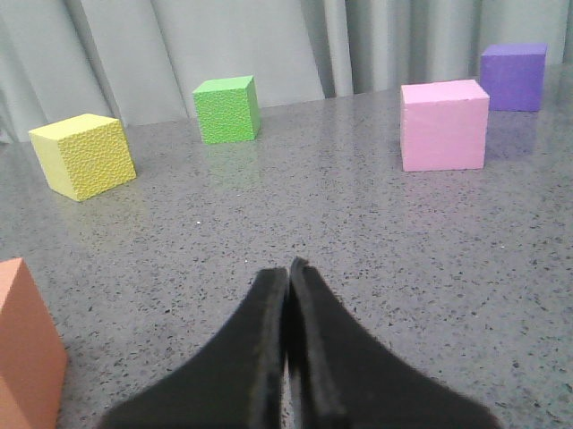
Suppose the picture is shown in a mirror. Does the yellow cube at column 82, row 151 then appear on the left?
No.
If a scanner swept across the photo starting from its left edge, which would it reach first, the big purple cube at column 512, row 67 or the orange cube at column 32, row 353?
The orange cube.
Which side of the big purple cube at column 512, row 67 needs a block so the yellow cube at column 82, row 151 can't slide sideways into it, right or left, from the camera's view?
Left.
